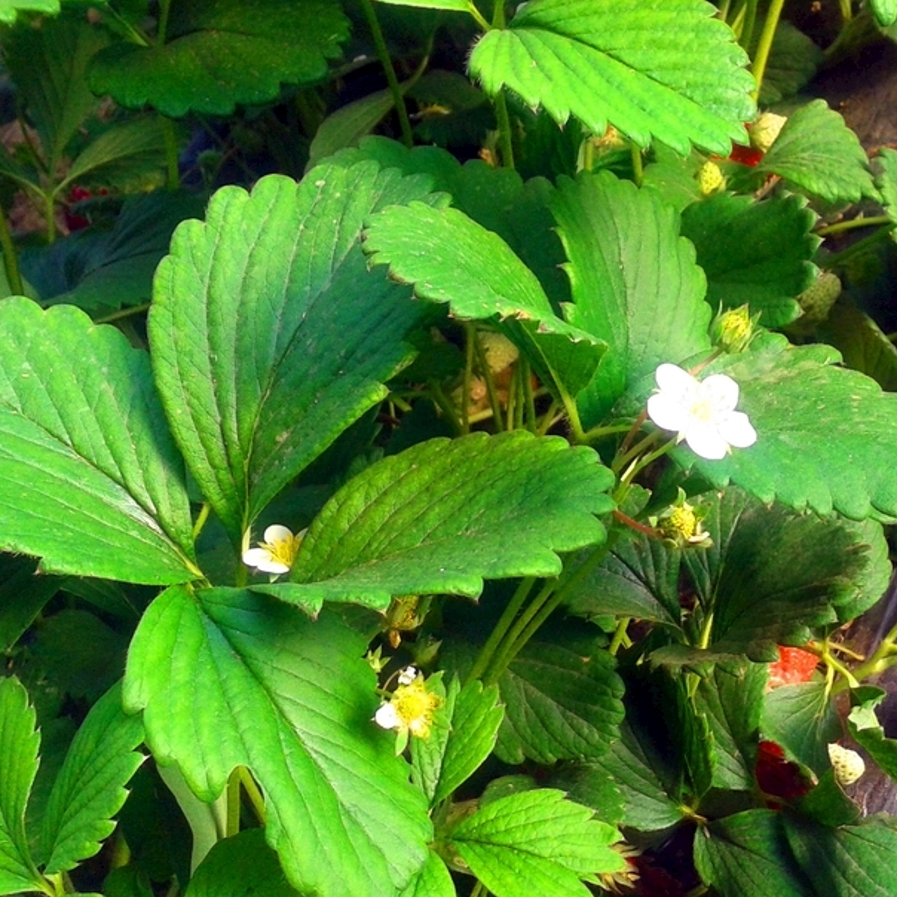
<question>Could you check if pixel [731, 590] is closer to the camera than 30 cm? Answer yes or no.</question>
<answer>no</answer>
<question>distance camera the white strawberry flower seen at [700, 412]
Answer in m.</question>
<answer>Estimated at 0.330 m.</answer>
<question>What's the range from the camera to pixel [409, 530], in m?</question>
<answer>Somewhere near 0.339 m.</answer>
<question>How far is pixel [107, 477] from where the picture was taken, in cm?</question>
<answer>Close to 34.9 cm.</answer>
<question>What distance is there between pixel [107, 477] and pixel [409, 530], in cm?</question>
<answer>Estimated: 7.3 cm.</answer>
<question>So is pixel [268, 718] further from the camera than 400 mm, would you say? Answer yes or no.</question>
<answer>no</answer>
